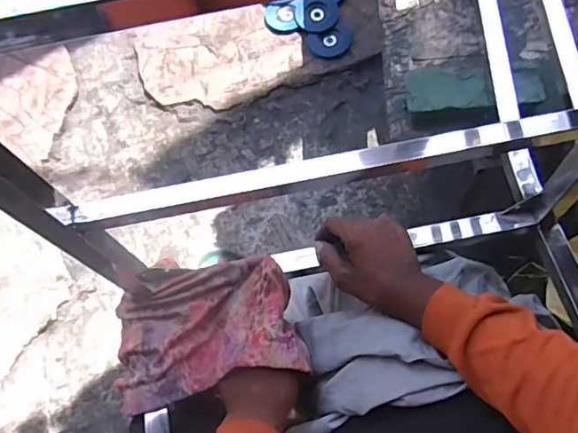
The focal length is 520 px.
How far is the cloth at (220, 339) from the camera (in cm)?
54.9
